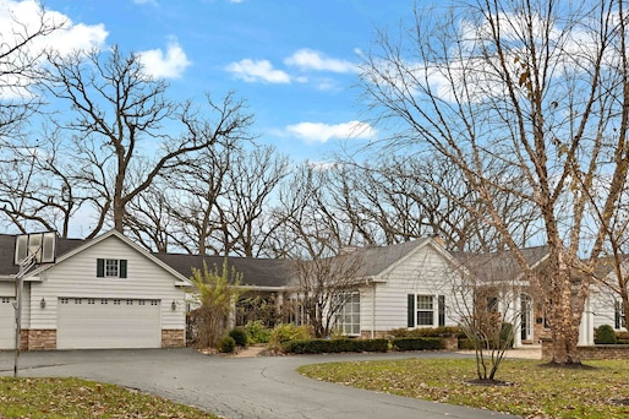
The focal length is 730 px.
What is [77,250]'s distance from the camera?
2761cm

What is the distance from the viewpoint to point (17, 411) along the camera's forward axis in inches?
411

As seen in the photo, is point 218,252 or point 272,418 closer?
point 272,418

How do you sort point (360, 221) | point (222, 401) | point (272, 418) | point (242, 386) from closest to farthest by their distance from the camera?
point (272, 418) → point (222, 401) → point (242, 386) → point (360, 221)

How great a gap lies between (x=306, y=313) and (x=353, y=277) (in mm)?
2374

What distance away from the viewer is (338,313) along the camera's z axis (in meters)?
29.1

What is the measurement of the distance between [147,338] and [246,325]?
4353mm

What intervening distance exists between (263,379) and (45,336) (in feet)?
44.9

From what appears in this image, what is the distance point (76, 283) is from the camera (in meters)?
27.7

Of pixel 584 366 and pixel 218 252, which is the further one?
pixel 218 252

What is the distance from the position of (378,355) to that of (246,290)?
29.0ft

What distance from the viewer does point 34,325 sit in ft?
87.6

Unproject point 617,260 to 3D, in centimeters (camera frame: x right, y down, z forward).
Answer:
(483, 81, 1170)

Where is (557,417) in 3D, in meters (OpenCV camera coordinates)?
(3.55, 3.03, 10.67)

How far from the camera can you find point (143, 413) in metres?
11.1

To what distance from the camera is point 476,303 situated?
19133mm

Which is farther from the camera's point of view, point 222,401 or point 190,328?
point 190,328

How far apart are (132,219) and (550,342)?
89.4 feet

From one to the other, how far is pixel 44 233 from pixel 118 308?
483 inches

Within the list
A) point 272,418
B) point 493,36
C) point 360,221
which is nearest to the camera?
point 272,418

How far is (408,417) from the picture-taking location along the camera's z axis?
10.7m

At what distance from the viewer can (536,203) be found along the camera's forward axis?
19652 millimetres

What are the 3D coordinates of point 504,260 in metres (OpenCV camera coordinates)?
(6.59, 1.76, 25.33)
